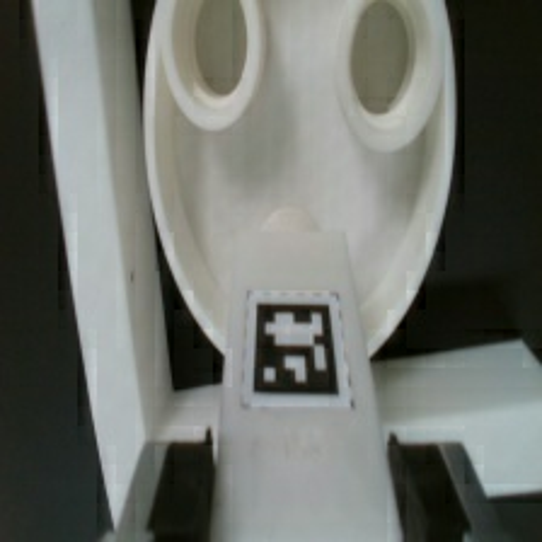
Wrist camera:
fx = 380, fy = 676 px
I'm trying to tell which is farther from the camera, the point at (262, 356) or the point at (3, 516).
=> the point at (3, 516)
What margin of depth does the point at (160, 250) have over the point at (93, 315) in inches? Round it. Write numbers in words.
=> one inch
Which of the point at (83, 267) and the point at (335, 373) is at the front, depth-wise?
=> the point at (335, 373)
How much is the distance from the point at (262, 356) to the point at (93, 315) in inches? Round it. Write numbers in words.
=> three inches
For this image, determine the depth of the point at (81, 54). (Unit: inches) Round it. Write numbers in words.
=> five inches
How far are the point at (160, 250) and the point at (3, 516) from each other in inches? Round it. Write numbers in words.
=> five inches
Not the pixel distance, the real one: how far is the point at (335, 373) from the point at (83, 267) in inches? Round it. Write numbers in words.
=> four inches
